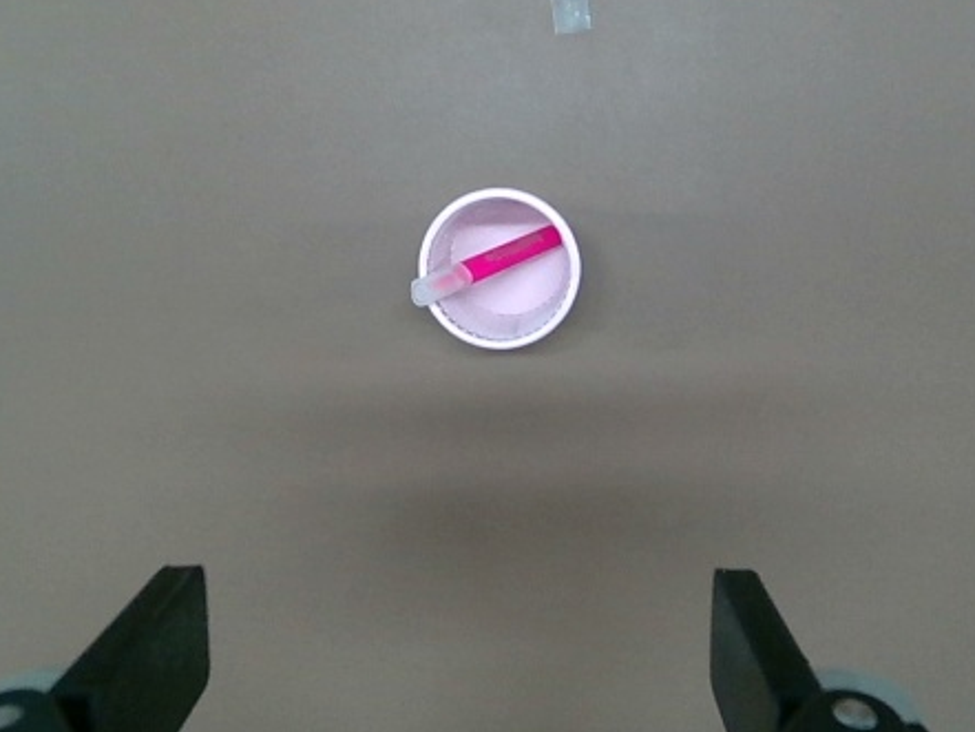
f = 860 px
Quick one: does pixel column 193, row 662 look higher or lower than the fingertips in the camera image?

lower

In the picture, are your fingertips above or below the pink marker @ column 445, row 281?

below

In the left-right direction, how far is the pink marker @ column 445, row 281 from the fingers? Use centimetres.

3.2 cm to the left

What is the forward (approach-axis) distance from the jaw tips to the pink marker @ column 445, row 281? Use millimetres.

331 mm

